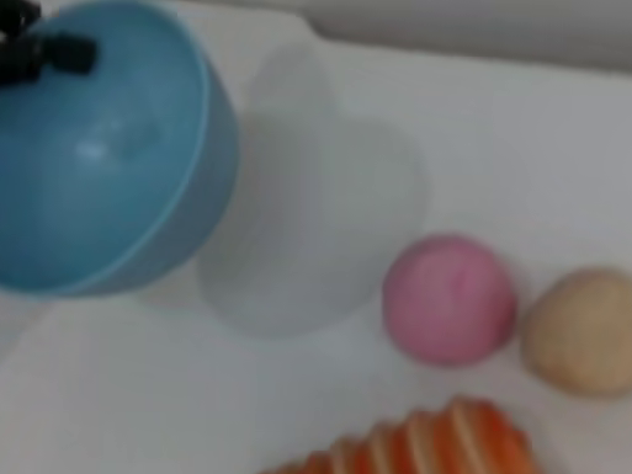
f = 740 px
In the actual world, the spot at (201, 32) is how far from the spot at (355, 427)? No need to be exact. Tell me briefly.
It comes to 411 millimeters.
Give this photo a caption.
A blue bowl is tilted above a white surface with a pink ball, a beige roundish object and an orange striped item.
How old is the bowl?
I can't tell the bowl's age from the photo.
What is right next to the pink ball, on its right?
A beige, roundish object
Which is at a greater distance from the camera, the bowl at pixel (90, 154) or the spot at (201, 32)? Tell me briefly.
It would be the spot at (201, 32).
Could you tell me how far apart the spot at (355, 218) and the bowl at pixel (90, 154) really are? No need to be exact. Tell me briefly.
About 183 millimeters, straight-line.
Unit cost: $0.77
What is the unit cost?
The unit cost is $0.77.
